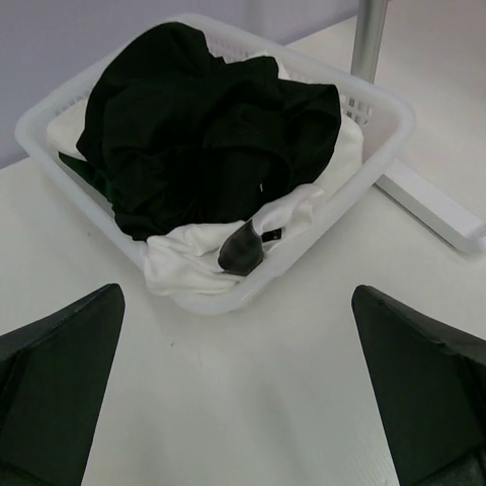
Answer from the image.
[request] If you kept only the pixel columns with index below width / 2, would the part of the white basket at (388,124) still be visible?
[reply] No.
[request] Nudging the white basket at (388,124) so it sits nearer the image's vertical centre line means moving it which way, left or right?
[reply] Left.
